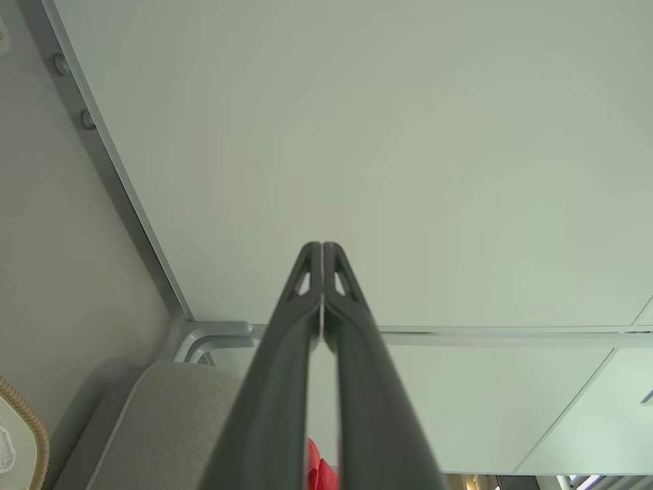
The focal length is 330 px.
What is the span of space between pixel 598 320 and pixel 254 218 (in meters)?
0.855

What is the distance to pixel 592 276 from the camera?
0.719 meters

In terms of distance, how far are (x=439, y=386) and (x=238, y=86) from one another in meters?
0.962

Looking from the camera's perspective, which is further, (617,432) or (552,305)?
(617,432)

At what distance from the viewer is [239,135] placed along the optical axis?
1.834ft

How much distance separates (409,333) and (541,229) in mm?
393

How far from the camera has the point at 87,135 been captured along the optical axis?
23.90 inches

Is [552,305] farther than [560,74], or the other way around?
[552,305]

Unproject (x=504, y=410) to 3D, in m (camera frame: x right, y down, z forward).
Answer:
(0.564, 0.523, 1.065)

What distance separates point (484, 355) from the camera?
2.977 feet

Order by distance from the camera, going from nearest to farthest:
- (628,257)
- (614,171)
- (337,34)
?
(337,34) < (614,171) < (628,257)

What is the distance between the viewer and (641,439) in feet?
3.955

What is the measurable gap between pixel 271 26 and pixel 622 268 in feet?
2.732

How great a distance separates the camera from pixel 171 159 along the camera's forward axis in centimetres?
59.1

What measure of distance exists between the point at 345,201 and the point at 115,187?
0.501 meters

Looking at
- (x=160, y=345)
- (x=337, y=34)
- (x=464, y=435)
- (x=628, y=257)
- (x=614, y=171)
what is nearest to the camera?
(x=337, y=34)

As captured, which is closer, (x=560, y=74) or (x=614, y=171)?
(x=560, y=74)

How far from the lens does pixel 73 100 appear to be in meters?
0.571

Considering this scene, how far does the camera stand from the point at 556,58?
461 mm

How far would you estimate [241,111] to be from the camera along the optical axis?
53.4 cm

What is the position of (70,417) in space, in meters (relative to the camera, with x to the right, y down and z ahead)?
(-0.458, 0.310, 0.559)

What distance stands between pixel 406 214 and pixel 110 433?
26.77 inches

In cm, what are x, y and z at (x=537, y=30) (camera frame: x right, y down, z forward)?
(29.0, -29.4, 44.2)
